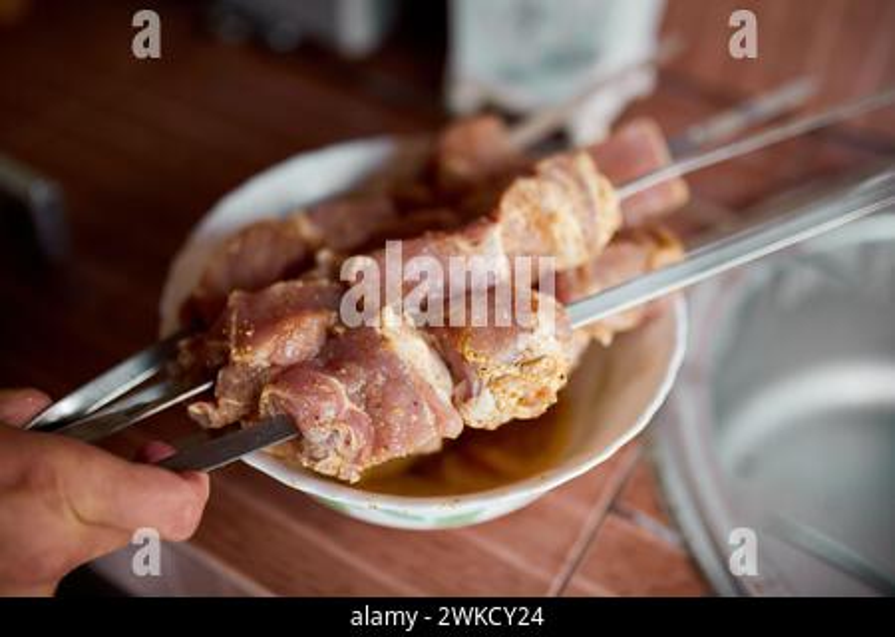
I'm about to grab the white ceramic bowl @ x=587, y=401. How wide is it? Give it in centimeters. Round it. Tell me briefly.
roughly 20 cm
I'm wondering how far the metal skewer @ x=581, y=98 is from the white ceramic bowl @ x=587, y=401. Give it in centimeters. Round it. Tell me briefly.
Around 17 cm.
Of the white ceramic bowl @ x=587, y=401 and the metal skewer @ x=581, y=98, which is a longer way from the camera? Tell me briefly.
It would be the metal skewer.
